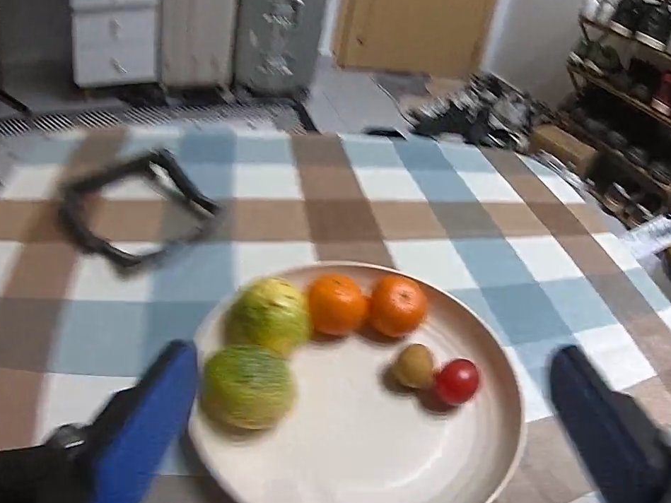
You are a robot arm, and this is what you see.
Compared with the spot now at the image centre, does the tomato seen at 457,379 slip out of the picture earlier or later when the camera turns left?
earlier
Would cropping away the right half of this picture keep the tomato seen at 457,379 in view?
no
